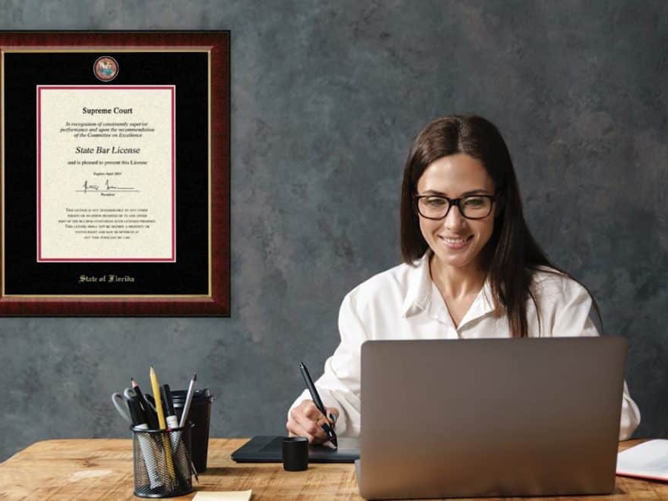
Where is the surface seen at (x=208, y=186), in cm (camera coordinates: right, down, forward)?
(-45, -23, 304)

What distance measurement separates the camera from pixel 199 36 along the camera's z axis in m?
3.02

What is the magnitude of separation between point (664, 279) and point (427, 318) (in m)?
1.17

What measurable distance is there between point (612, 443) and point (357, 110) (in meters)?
1.92

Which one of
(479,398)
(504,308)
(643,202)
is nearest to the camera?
(479,398)

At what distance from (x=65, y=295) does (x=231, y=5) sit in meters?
1.20

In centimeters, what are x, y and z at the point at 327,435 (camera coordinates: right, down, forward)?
(-1, 38, 177)

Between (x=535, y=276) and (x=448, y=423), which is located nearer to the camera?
(x=448, y=423)

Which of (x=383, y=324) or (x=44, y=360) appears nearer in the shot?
(x=383, y=324)

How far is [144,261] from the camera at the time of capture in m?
3.08

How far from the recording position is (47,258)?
3085 mm

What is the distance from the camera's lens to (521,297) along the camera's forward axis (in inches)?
86.7

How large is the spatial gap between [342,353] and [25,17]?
1.76 meters

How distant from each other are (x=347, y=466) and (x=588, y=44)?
2.00 meters

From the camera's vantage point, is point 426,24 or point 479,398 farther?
point 426,24

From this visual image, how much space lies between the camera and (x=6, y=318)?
3.08m

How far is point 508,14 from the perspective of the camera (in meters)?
3.00

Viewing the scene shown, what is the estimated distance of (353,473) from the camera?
153 centimetres

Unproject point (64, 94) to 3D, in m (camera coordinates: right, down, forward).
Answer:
(-0.97, -0.56, 3.07)

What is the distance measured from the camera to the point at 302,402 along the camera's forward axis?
1834 mm

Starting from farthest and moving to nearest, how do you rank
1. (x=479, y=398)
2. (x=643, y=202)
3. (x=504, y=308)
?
(x=643, y=202), (x=504, y=308), (x=479, y=398)

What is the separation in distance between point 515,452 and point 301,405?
624 millimetres

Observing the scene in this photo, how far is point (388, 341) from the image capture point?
124 centimetres
